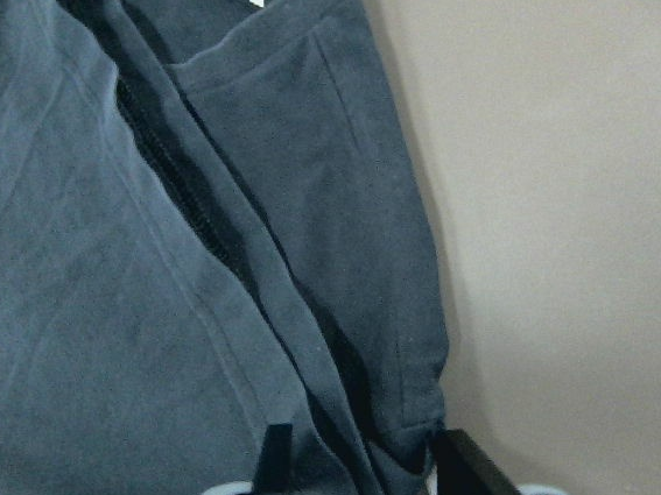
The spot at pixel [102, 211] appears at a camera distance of 21.1 cm.
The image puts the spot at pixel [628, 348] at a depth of 13.7 cm.
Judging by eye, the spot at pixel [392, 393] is 16.3 cm from the camera.
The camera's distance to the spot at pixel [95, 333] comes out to 20.3 cm.
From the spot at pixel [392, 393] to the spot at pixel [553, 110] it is 9.5 cm.
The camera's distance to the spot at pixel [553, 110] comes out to 15.5 cm.
